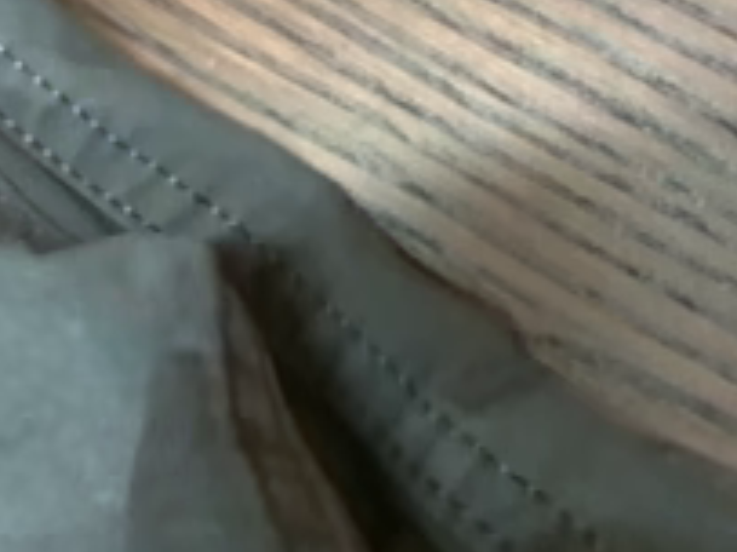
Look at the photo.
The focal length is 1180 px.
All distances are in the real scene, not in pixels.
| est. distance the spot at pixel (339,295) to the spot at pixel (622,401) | 1.5 inches |
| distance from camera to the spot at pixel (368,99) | 6.1 inches |
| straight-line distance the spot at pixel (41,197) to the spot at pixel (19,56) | 0.8 inches |
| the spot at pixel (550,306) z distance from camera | 6.0 inches |
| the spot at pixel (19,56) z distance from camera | 6.0 inches |
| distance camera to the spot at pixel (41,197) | 6.0 inches |
